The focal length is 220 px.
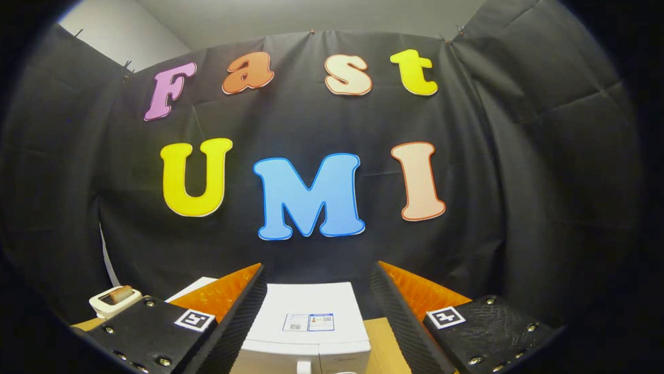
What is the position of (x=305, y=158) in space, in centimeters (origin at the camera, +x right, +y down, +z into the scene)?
(-8.6, -10.5, 70.3)

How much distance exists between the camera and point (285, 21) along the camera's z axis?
1529 millimetres

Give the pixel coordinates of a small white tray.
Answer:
(114, 300)

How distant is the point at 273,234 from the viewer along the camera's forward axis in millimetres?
675

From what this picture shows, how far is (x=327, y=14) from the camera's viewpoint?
145.2 centimetres

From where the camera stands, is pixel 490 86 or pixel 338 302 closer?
pixel 338 302

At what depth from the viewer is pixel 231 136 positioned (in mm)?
700

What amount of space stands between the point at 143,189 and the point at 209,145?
1.225 ft

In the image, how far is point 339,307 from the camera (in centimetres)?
37.7

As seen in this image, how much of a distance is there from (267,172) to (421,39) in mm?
1044

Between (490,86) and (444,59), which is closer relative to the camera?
(490,86)

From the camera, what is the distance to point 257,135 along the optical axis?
70.4 centimetres

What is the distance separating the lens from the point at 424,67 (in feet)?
2.530

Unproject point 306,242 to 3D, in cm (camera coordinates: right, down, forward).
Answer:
(-8.1, 20.2, 67.8)

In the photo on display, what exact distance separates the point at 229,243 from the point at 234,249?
0.030 m

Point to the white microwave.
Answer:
(310,339)

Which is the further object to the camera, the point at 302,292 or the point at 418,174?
the point at 418,174

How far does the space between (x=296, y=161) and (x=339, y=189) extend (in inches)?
6.71

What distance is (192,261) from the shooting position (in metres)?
0.644
